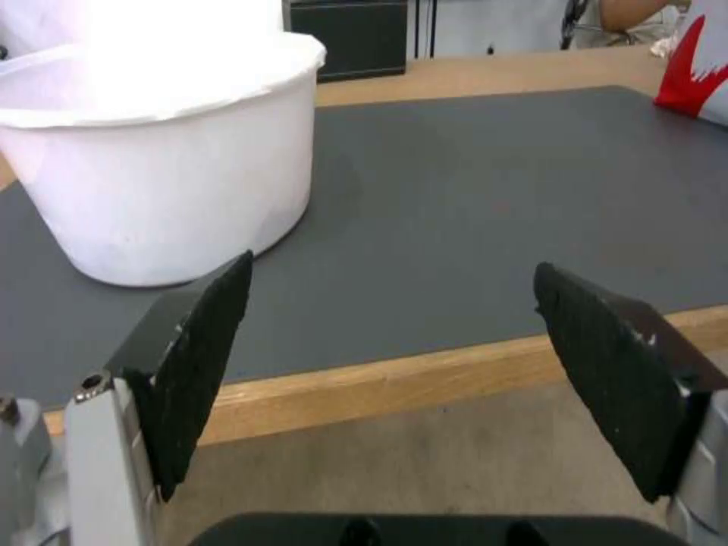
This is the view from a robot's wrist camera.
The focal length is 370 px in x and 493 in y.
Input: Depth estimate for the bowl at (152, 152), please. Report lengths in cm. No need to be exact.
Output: about 18 cm
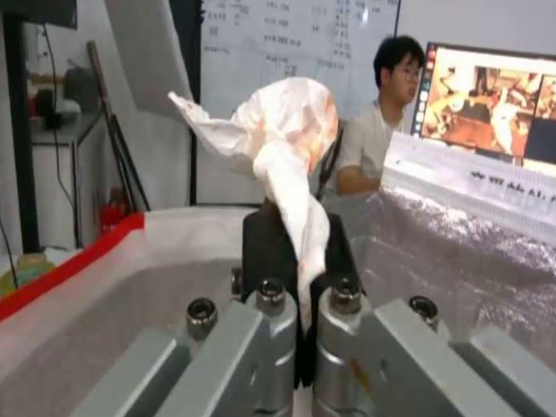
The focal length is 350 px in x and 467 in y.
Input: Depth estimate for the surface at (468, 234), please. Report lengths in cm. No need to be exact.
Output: about 23 cm
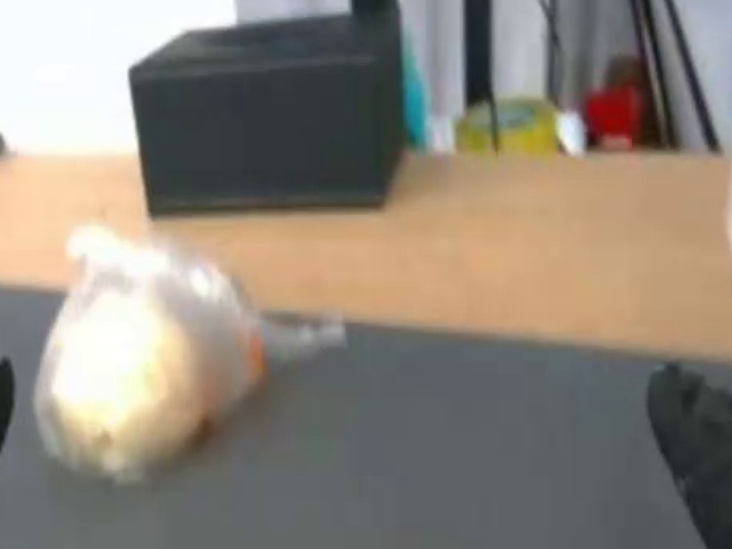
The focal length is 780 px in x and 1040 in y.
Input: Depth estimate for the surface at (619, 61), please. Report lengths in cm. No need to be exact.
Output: about 276 cm
